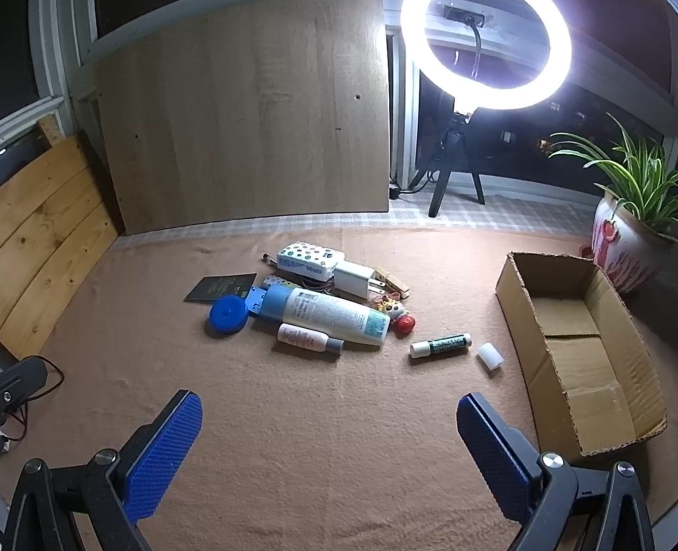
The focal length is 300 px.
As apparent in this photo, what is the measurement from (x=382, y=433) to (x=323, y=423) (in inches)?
2.20

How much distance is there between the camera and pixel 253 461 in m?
0.230

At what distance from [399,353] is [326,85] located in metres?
0.415

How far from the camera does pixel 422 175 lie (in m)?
0.583

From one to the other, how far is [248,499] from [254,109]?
1.752ft

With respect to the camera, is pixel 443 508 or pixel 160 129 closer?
pixel 443 508

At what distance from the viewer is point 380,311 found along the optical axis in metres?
0.347

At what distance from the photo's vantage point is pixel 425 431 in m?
0.246

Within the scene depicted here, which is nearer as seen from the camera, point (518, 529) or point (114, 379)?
point (518, 529)

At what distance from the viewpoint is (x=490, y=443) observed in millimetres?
73

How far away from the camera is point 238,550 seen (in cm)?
16.3

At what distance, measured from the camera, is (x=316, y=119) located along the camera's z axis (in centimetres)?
45.5

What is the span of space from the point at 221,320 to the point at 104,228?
44.1cm

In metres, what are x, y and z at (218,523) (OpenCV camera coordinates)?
(-0.103, 0.210, 0.181)

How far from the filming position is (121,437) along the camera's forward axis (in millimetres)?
234

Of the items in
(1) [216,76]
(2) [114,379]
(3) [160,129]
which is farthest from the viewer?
(3) [160,129]

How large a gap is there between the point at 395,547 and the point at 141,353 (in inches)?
14.15

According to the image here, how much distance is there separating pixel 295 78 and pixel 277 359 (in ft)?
1.394

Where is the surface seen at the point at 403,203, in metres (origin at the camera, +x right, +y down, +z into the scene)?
(0.124, -0.139, 0.565)

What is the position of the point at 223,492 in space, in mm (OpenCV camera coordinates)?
(-102, 189, 204)

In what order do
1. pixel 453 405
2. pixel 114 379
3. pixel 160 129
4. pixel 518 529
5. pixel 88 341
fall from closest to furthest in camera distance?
pixel 518 529 → pixel 453 405 → pixel 114 379 → pixel 88 341 → pixel 160 129

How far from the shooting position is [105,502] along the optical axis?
3.8 cm

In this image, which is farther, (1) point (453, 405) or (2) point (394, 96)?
(2) point (394, 96)
